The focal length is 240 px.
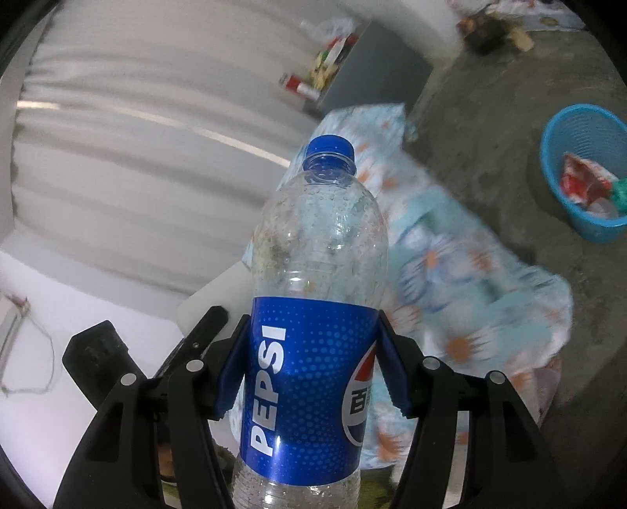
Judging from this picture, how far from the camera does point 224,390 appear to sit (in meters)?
0.073

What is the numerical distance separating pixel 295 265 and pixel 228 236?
1394 millimetres

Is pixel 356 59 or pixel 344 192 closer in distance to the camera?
pixel 344 192

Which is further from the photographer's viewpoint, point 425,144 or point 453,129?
point 425,144

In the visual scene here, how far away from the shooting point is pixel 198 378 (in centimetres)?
7.0

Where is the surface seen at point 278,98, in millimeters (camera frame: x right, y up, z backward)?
(-162, 798, -998)

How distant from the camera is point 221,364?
3.16 inches

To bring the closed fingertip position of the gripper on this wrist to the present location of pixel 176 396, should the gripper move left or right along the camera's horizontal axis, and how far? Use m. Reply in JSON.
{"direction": "left", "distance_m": 0.044}

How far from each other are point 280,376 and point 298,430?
2.3 centimetres

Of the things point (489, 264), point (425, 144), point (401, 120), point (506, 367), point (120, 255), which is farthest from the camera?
point (120, 255)

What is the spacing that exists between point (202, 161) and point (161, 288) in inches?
36.43

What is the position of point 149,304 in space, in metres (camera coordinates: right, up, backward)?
(-1.058, -0.295, -1.303)

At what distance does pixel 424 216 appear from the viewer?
0.657ft

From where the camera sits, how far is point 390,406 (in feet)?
0.542

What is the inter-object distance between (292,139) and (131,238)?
1127 millimetres

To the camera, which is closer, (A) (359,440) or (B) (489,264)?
(A) (359,440)

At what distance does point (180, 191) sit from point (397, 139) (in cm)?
113.5

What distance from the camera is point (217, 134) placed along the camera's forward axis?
1019 millimetres

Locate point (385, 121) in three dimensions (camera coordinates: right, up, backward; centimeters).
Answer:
(18.1, 33.5, -49.9)

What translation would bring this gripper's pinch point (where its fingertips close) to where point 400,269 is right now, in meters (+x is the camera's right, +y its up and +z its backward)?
(0.078, 0.028, -0.075)

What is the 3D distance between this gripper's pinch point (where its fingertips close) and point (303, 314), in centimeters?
4.4

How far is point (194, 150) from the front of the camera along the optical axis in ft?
3.397

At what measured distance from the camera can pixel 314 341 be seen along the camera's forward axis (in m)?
0.085

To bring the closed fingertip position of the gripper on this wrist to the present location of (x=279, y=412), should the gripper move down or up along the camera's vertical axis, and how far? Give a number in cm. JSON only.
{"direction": "down", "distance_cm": 2.2}

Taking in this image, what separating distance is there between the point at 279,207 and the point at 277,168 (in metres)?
1.196

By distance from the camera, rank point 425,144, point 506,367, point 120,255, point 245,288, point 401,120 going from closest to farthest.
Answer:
1. point 506,367
2. point 245,288
3. point 401,120
4. point 425,144
5. point 120,255

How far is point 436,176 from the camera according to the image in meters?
0.763
